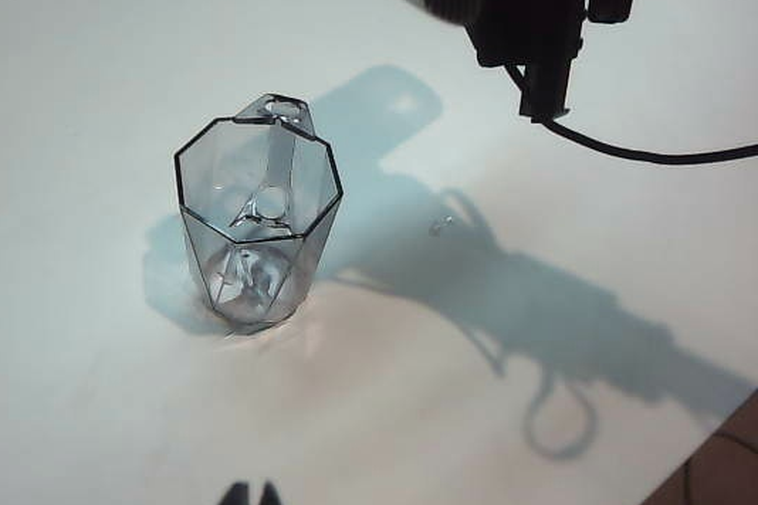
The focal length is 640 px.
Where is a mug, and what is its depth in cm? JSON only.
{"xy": [260, 222], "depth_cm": 39.2}
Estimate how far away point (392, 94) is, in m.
0.497
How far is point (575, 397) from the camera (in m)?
0.376
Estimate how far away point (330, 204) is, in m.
0.300
